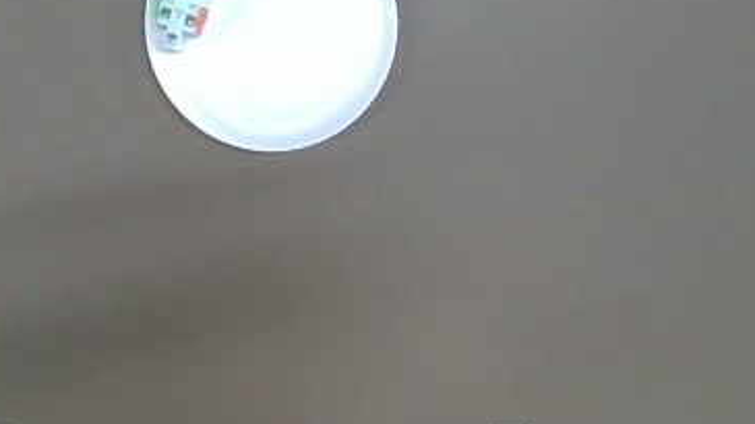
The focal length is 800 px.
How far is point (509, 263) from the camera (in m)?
0.631
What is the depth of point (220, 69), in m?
0.606
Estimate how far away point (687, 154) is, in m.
0.619
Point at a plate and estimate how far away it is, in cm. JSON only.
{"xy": [288, 63], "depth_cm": 60.6}
